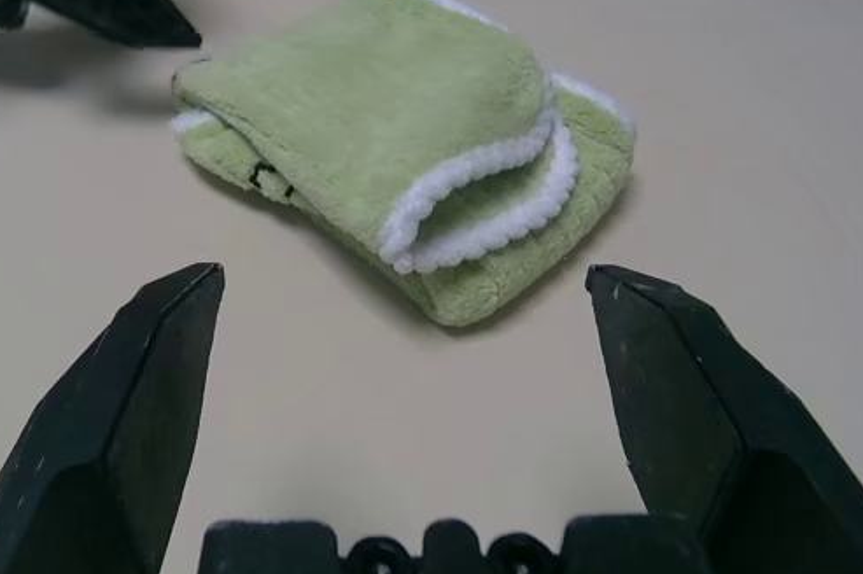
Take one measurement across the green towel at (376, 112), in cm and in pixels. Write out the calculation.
Physical size ≈ 15.1 cm
Endpoints: (263, 38), (574, 243)
Size in the image = √((574 - 263)² + (243 - 38)²) = 372 px
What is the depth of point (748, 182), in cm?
30.0
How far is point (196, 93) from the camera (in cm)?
27.4
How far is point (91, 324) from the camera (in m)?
0.218
